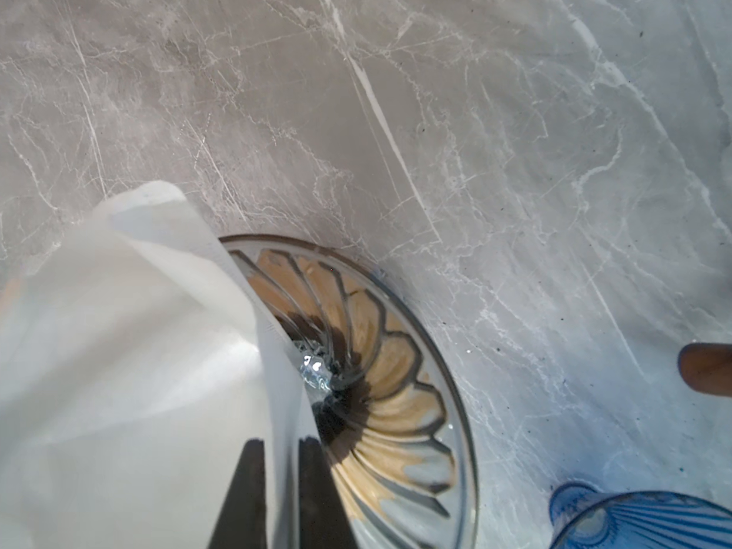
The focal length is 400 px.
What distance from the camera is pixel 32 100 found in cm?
27.9

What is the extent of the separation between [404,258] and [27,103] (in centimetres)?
33.5

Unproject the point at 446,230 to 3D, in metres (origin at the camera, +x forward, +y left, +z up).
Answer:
(0.265, -0.048, 0.027)

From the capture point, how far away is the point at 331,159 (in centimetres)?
26.7

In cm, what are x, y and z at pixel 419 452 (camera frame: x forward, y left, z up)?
(11.1, -1.2, -4.2)

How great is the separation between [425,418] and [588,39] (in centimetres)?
25.6

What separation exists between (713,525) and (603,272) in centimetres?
11.4

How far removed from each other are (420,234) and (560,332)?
0.095m

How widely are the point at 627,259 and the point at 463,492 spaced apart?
209 millimetres

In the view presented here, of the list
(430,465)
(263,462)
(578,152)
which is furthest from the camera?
(578,152)

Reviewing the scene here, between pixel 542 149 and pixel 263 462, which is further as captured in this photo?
pixel 542 149

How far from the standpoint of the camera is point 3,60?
280 millimetres

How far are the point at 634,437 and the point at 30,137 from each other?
0.467m

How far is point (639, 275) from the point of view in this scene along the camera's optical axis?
0.855 ft

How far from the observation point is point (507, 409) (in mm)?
264

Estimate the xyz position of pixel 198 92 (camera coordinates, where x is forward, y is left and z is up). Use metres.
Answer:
(0.271, 0.127, 0.129)

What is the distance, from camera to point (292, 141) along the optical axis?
268 mm

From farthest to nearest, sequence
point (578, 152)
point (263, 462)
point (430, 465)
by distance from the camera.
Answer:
point (578, 152) → point (430, 465) → point (263, 462)

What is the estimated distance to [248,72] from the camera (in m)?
0.270

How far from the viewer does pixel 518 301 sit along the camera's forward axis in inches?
10.37

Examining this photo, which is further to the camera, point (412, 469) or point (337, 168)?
point (337, 168)

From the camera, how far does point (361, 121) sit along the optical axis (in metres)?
0.266

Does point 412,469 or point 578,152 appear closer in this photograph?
point 412,469
